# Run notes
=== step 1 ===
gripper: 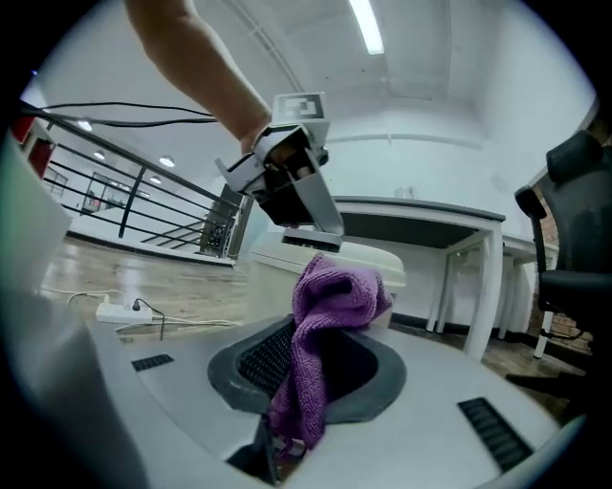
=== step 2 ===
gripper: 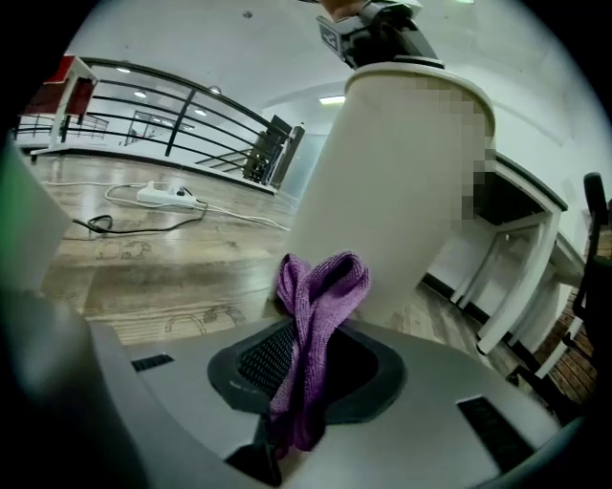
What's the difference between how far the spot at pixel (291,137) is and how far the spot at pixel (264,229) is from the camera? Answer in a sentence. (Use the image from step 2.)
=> The camera's distance to the spot at pixel (291,137) is greater than its distance to the spot at pixel (264,229) by 62 inches.
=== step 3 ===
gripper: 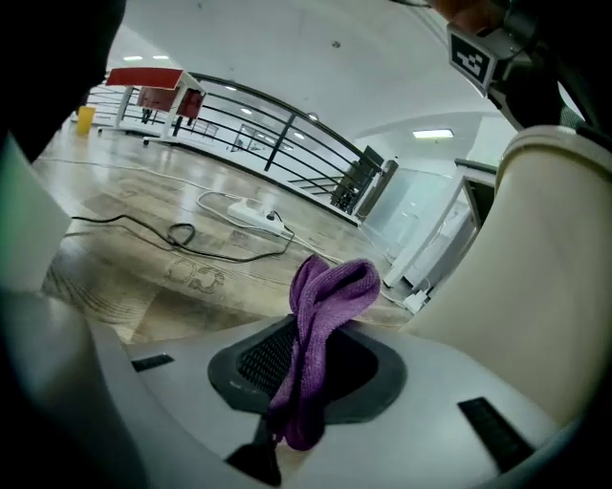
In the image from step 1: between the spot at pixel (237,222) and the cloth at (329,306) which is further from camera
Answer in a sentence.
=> Of the spot at pixel (237,222) and the cloth at (329,306), the more distant from the viewpoint is the spot at pixel (237,222).
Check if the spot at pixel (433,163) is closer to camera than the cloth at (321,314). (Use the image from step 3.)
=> no
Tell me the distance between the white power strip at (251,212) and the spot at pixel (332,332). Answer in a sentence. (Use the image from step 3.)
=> From the white power strip at (251,212) to the spot at pixel (332,332) it is 22 inches.
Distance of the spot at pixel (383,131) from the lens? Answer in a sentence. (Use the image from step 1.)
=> In camera coordinates, the spot at pixel (383,131) has a depth of 59 inches.
